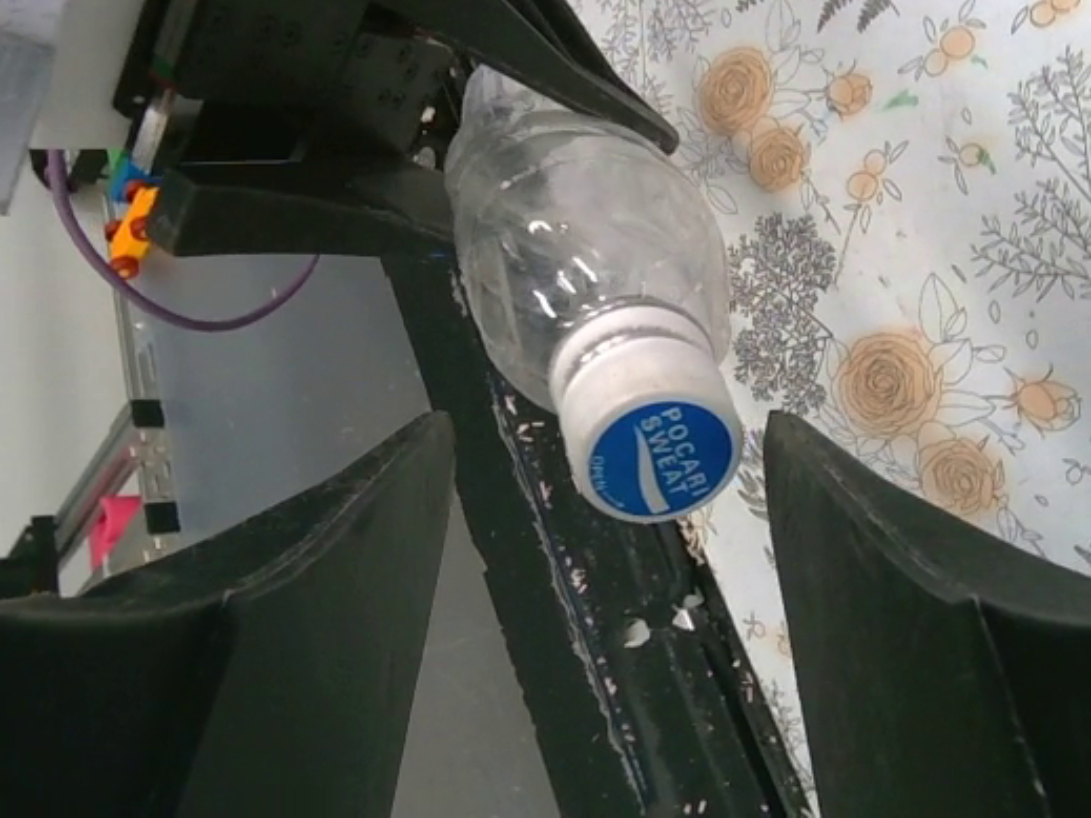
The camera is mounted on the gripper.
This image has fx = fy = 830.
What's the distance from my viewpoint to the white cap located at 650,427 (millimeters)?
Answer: It's roughly 132 mm from the lens.
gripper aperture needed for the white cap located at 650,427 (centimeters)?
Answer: Around 3 cm, I'd say.
